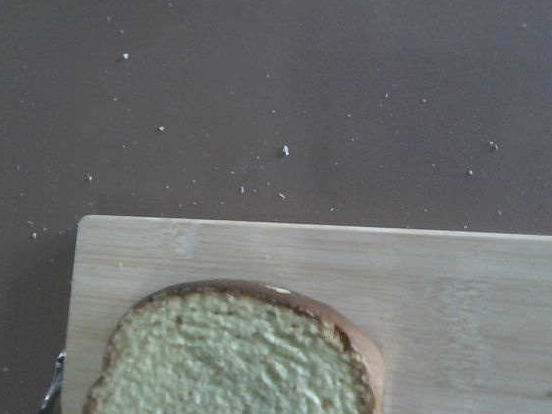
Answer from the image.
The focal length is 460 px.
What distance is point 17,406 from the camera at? From the lens, point 17,406 is about 22.5 cm away.
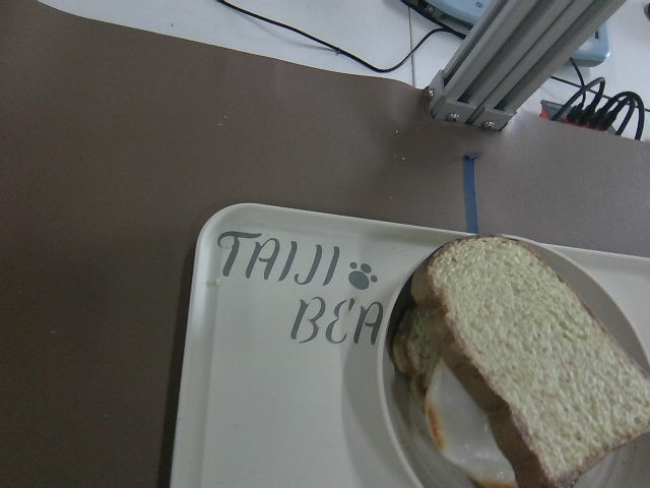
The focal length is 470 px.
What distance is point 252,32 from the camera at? From the lens, point 252,32 is about 50.8 cm away.
